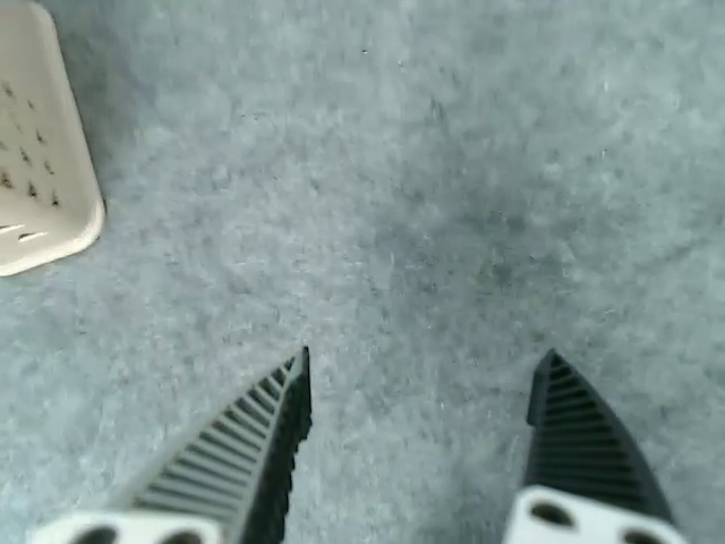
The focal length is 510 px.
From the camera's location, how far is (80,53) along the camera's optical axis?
236 millimetres

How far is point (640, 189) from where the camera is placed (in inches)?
8.84

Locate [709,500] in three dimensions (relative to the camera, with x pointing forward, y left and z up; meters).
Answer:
(0.220, -0.155, -0.101)

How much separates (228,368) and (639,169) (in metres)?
0.201

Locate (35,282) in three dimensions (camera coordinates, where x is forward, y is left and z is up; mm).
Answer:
(237, 144, -8)

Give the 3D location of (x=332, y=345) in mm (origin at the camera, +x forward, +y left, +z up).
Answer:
(230, 8, -36)

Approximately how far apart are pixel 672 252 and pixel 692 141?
1.93 inches

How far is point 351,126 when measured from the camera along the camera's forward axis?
0.755 feet

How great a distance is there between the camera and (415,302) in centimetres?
22.8

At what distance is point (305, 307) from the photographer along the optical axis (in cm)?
23.0

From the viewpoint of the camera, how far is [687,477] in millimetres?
221

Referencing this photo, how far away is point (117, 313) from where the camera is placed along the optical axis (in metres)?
0.235

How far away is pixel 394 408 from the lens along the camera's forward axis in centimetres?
22.8

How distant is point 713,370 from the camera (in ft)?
0.728

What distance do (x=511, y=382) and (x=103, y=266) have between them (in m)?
0.190

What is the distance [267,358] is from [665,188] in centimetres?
18.9

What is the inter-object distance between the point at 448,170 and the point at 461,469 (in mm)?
131

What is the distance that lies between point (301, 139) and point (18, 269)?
0.463 ft
